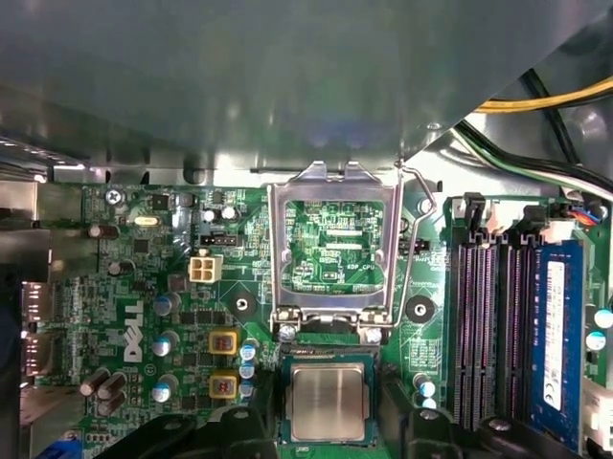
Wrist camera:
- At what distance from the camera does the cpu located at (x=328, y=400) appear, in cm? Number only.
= 15.3
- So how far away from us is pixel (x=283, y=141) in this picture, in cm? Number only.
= 11.5
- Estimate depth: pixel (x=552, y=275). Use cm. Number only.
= 14.1
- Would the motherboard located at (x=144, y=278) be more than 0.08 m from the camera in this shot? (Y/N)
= Y.
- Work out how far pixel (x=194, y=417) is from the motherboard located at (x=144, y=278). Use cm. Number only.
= 6.3
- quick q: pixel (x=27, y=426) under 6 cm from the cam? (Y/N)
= N.
